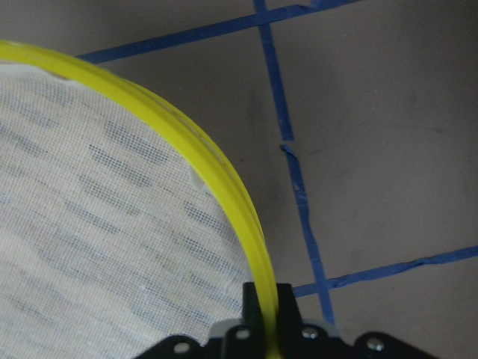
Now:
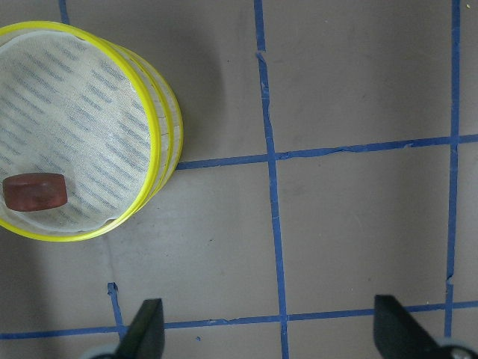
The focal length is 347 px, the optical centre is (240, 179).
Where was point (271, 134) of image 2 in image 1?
[317, 255]
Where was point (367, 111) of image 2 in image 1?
[449, 203]
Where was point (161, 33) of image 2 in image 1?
hidden
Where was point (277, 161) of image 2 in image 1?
[331, 290]
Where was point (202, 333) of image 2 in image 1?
out of view
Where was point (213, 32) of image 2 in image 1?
[216, 124]
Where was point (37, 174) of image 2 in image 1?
out of view
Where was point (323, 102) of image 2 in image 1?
[385, 200]
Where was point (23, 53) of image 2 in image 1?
out of view
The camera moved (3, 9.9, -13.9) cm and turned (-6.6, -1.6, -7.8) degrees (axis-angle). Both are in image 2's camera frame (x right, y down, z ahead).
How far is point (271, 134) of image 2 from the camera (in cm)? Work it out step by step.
Match in image 1: (317, 255)
Lens distortion: small
Corrected for the turn = (317, 255) rotated by (6.6, 1.6, 7.8) degrees = (317, 225)
Shift in y = 225 - 134 = 91 px
Pixels from centre = 225 - 179 = 46 px
Depth = (focal length * move down - pixels from centre * move ahead) / shift = (347 * 9.9 - 46 * (-13.9)) / 91 = (3435.3 - (-639.4)) / 91 = 4074.7 / 91 = 44.8 cm
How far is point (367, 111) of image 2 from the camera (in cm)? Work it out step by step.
Match in image 1: (449, 203)
Lens distortion: small
Corrected for the turn = (449, 203) rotated by (6.6, 1.6, 7.8) degrees = (459, 192)
Shift in x = 459 - 367 = 92 px
Pixels from centre = 459 - 240 = 219 px
Depth = (focal length * move right - pixels from centre * move ahead) / shift = (347 * 3 - 219 * (-13.9)) / 92 = (1041 - (-3044.1)) / 92 = 4085.1 / 92 = 44.4 cm
